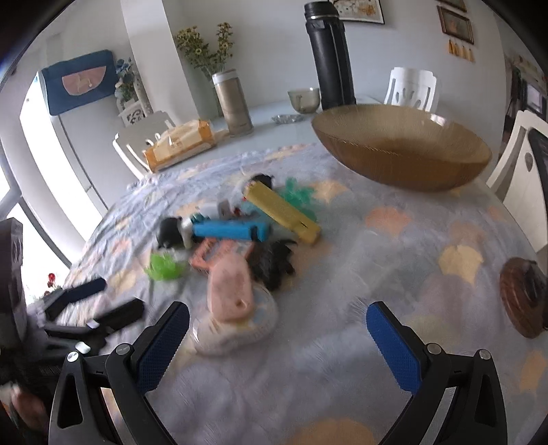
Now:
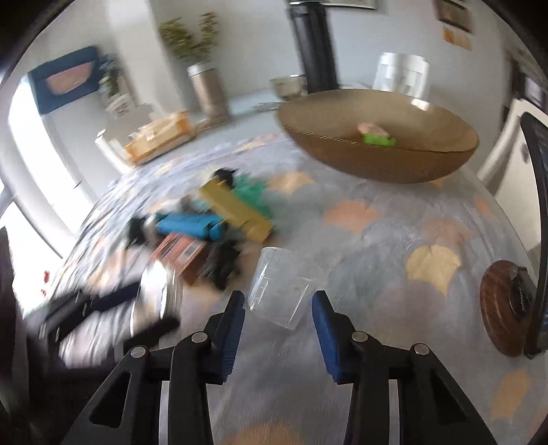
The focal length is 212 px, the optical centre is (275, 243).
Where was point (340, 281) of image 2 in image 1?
[386, 278]
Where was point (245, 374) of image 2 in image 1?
[306, 369]
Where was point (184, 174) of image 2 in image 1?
[213, 179]
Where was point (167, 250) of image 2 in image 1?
[212, 252]
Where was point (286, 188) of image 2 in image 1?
[324, 195]
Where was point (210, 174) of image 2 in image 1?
[246, 179]
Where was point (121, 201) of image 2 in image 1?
[143, 204]
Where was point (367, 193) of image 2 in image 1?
[398, 201]
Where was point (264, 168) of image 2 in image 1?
[298, 176]
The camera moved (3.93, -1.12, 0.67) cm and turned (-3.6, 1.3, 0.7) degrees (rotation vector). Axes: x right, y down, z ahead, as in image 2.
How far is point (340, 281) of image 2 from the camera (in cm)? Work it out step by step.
Match in image 1: (386, 278)
Lens distortion: too large to triangulate
Depth: about 15.1 cm
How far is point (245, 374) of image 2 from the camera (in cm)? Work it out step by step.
Match in image 1: (306, 369)
Lens distortion: too large to triangulate
Depth: about 12.1 cm
